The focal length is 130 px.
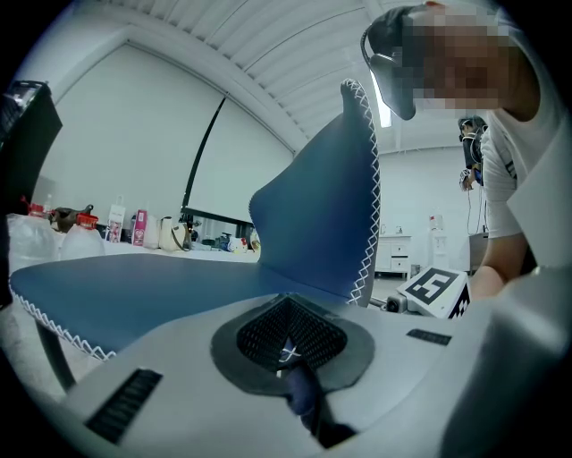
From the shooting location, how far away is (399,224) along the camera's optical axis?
234.8 cm

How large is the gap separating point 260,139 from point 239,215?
141.0 cm

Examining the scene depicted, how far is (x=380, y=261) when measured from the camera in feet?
6.890

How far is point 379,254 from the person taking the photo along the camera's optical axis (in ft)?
6.974

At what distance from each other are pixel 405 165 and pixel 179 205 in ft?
13.780

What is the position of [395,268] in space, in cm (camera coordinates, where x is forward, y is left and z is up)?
(192.3, -189.6, -70.3)

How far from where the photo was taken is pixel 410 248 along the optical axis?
74.09 inches

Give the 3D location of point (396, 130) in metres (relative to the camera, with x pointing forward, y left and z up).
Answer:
(1.829, -2.131, 1.913)

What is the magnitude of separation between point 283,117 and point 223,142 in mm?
1400

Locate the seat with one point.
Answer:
(170,287)

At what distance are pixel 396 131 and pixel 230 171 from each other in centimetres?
311.6

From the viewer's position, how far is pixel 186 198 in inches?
47.20

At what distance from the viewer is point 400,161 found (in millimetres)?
2415

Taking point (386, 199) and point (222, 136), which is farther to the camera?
point (386, 199)

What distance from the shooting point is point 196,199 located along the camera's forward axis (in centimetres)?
127.2

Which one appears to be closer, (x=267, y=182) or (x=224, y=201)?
(x=224, y=201)

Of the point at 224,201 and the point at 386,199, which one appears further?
the point at 386,199

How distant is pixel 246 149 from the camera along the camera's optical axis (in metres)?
1.815
